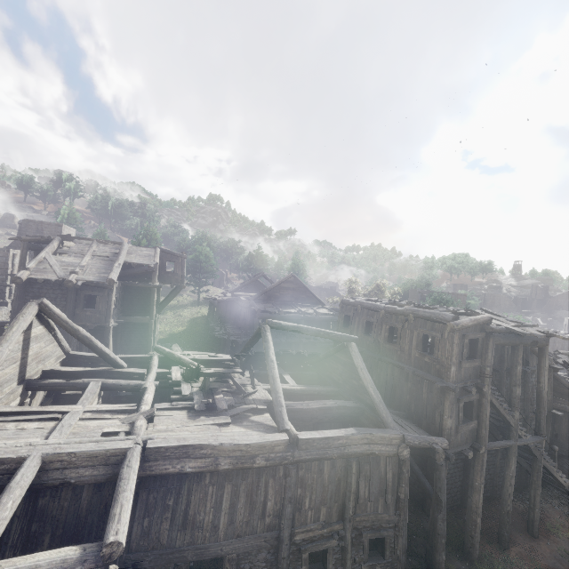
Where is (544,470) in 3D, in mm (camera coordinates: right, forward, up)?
(15025, 16438, -10761)

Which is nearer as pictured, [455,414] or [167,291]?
[455,414]

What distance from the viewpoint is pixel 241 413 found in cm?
1070

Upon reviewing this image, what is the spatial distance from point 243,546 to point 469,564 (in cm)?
1103

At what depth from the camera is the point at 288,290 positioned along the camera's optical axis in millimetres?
29328

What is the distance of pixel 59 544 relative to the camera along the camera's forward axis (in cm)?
724

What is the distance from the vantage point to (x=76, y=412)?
30.9 ft

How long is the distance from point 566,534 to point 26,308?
1091 inches

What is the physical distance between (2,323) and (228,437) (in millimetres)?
17266

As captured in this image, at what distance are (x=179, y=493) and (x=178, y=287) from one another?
63.3 ft

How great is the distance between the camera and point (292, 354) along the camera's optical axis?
16.8 metres

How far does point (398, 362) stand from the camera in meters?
15.1

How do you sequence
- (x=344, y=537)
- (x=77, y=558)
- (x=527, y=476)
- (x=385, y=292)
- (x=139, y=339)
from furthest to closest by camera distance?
(x=385, y=292)
(x=139, y=339)
(x=527, y=476)
(x=344, y=537)
(x=77, y=558)

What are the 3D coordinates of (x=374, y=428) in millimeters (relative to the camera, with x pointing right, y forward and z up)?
(3467, 10930, -5550)

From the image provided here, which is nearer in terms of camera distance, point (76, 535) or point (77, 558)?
point (77, 558)

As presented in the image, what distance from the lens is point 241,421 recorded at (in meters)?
10.3

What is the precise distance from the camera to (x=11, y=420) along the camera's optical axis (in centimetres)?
862

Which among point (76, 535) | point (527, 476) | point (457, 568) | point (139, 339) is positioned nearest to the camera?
point (76, 535)

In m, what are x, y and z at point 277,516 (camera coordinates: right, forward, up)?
(-0.22, 9.23, -7.52)

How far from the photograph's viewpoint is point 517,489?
17641 mm

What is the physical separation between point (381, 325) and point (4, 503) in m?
15.9

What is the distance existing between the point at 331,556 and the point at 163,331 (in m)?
26.6

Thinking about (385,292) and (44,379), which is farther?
(385,292)
